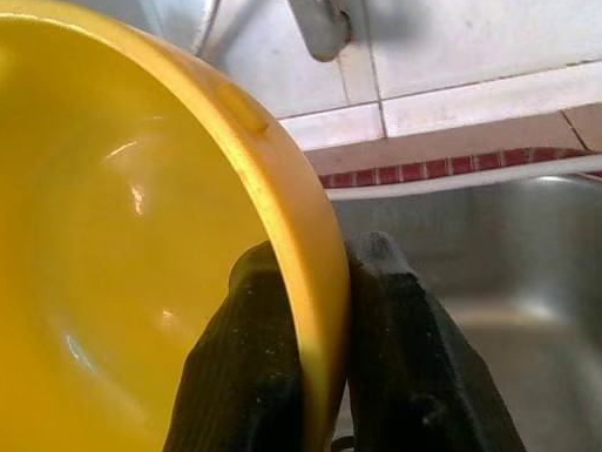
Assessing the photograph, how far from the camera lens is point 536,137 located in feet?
1.268

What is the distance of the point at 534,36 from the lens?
0.390 metres

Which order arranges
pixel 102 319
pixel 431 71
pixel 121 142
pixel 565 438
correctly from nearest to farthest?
pixel 121 142 → pixel 102 319 → pixel 565 438 → pixel 431 71

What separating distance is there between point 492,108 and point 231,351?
424 mm

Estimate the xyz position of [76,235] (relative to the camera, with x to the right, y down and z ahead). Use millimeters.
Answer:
(-72, 3, 145)

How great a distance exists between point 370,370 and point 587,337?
0.370 metres

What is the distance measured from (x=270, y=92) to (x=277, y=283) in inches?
16.34

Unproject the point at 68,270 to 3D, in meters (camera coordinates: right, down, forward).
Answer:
(-0.076, 0.015, 0.149)

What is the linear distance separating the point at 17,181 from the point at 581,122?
0.404m

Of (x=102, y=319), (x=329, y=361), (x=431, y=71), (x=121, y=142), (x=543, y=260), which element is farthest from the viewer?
(x=431, y=71)

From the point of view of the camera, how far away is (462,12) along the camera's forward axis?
1.279 ft

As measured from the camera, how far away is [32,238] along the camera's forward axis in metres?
0.145

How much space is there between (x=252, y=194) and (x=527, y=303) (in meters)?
0.401

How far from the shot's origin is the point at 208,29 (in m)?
0.419

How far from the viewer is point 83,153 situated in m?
0.131

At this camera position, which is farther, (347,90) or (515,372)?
(347,90)

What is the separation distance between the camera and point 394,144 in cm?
44.3

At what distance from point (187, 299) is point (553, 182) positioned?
300 millimetres

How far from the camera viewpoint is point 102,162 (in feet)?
0.436

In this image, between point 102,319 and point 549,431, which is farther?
point 549,431

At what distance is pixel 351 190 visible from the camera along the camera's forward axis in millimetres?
398

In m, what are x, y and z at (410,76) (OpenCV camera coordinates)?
(0.098, -0.134, 0.426)

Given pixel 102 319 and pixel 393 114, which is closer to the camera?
pixel 102 319
